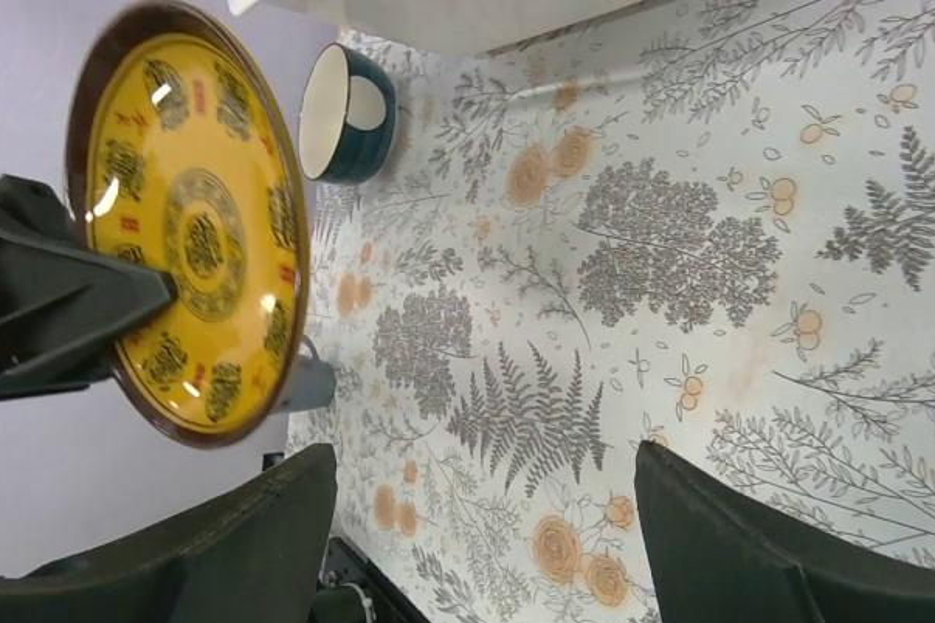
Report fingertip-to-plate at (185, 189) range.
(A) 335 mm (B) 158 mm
(B) 158 mm

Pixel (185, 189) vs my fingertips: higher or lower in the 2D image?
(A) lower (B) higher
(B) higher

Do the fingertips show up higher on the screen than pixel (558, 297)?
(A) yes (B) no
(B) no

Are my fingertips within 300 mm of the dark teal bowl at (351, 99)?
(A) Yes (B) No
(B) No

